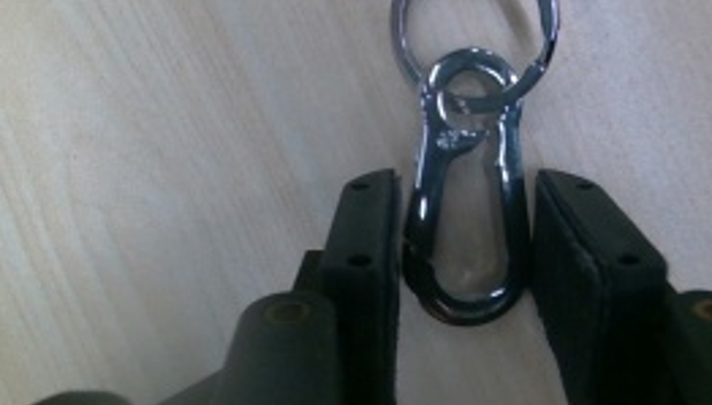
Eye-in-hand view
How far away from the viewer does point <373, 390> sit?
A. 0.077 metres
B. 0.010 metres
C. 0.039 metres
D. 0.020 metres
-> A
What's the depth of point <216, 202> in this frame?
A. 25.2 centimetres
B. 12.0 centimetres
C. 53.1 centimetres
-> B
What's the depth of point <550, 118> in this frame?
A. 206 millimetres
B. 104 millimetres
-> B
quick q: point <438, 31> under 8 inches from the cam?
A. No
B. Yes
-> B
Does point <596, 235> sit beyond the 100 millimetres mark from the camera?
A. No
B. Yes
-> A
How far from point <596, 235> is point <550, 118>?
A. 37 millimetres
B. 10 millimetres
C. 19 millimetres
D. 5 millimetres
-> A
